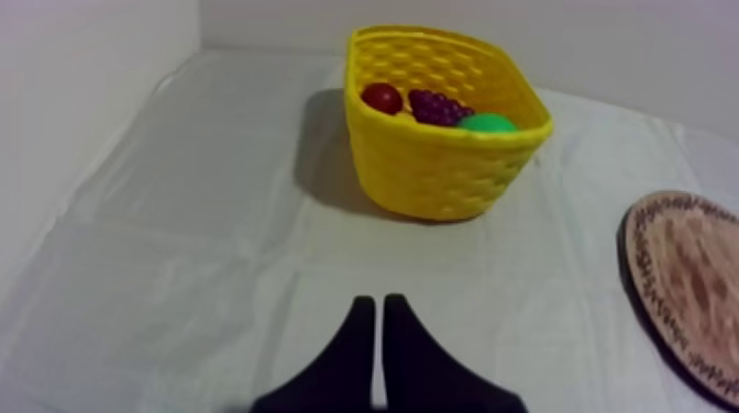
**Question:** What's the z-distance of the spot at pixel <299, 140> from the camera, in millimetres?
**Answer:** It's about 472 millimetres away.

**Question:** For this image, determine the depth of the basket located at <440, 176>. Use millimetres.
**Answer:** 342 millimetres, roughly.

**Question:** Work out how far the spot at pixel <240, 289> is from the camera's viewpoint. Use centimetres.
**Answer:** Roughly 32.5 centimetres from the viewpoint.

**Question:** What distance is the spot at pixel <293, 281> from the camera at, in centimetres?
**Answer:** Approximately 33.4 centimetres.

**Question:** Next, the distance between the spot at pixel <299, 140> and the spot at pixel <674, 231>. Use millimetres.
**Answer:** Looks like 446 millimetres.

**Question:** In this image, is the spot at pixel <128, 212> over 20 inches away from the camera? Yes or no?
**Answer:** No

